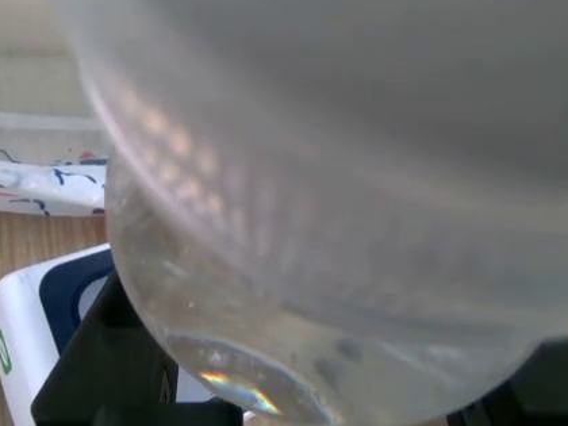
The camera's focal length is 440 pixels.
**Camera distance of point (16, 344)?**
The depth is 0.16 m.

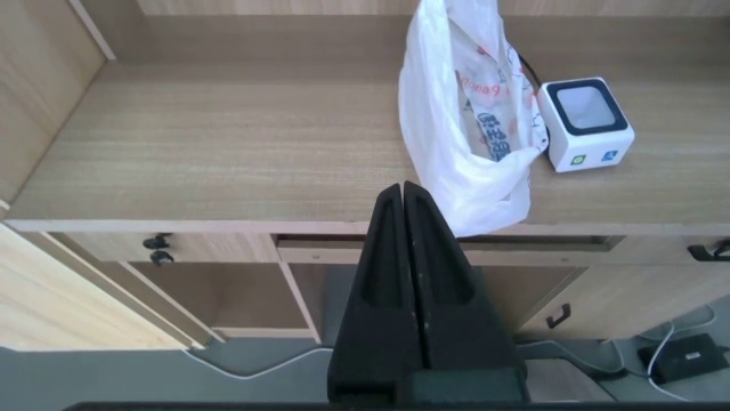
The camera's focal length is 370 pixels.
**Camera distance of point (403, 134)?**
The depth is 0.50 m.

